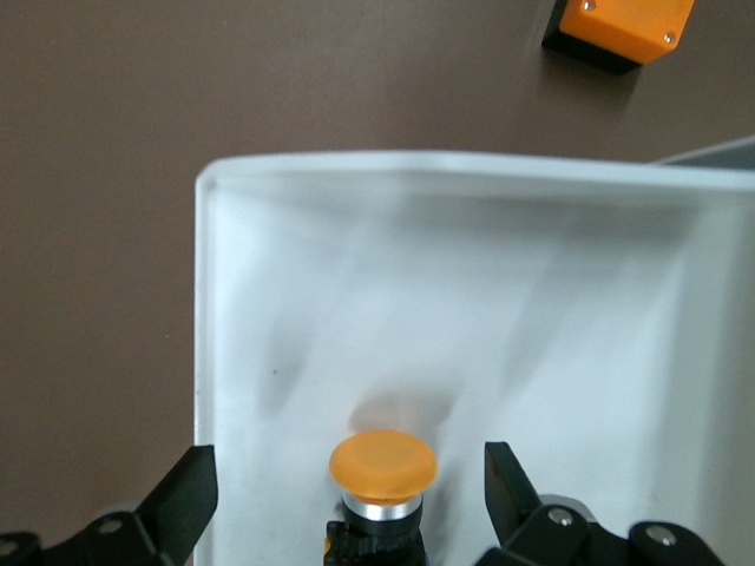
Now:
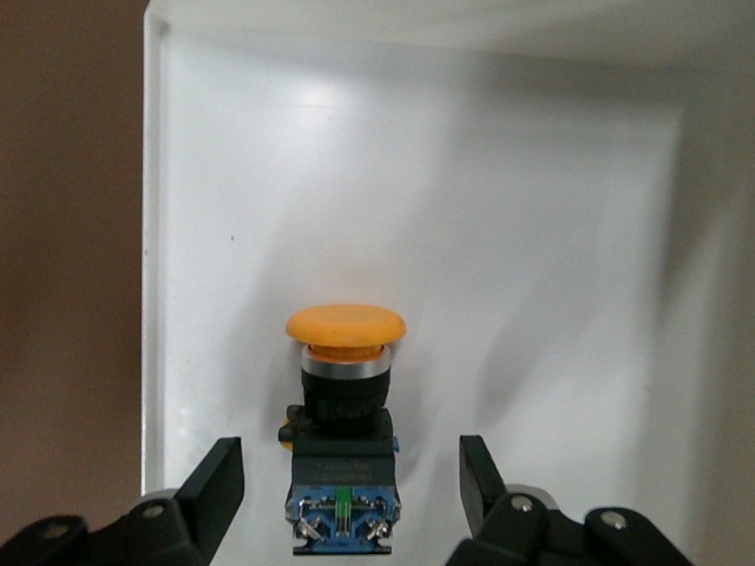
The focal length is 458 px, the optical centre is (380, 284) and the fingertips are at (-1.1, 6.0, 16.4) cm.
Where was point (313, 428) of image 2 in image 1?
[355, 560]
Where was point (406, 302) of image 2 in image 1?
[434, 427]
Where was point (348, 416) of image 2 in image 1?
[386, 549]
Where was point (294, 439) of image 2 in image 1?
[338, 564]
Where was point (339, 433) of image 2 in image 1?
[377, 563]
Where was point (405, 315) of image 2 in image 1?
[433, 443]
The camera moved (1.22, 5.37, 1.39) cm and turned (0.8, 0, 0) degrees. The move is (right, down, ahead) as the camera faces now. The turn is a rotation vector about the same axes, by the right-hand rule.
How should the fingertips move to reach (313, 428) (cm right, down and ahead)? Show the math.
Match in image 1: (355, 560)
Lens distortion: small
With the camera's turn undone = (355, 560) rotated by (-0.8, 0, 0) degrees = (355, 569)
Shift in y = 569 - 428 = 141 px
Pixels from centre = 569 - 284 = 285 px
Depth = (focal length × move down - pixels from centre × move ahead) / shift = (458 × 5.37 - 285 × 1.39) / 141 = (2459.46 - 396.15) / 141 = 2063.31 / 141 = 14.6 cm
Right of the camera = (x - centre x) × depth / focal length = (313 - 380) × 14.6 / 458 = -2.1 cm
Down from the camera = (y - centre y) × depth / focal length = (428 - 284) × 14.6 / 458 = 4.6 cm
From the fingertips = (right, down, depth) - fingertips = (-2.1, 4.6, 14.6) - (-1.1, 6.0, 16.4) = (-1.0, -1.4, -1.8) cm
Between the fingers? maybe
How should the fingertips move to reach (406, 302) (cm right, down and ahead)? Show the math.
Match in image 1: (434, 427)
Lens distortion: small
With the camera's turn undone = (434, 427) rotated by (-0.8, 0, 0) degrees = (434, 434)
Shift in y = 434 - 302 = 132 px
Pixels from centre = 434 - 284 = 150 px
Depth = (focal length × move down - pixels from centre × move ahead) / shift = (458 × 5.37 - 150 × 1.39) / 132 = (2459.46 - 208.5) / 132 = 2250.96 / 132 = 17.1 cm
Right of the camera = (x - centre x) × depth / focal length = (406 - 380) × 17.1 / 458 = 1.0 cm
Down from the camera = (y - centre y) × depth / focal length = (302 - 284) × 17.1 / 458 = 0.7 cm
From the fingertips = (right, down, depth) - fingertips = (1.0, 0.7, 17.1) - (-1.1, 6.0, 16.4) = (2.1, -5.3, 0.7) cm
Between the fingers? no
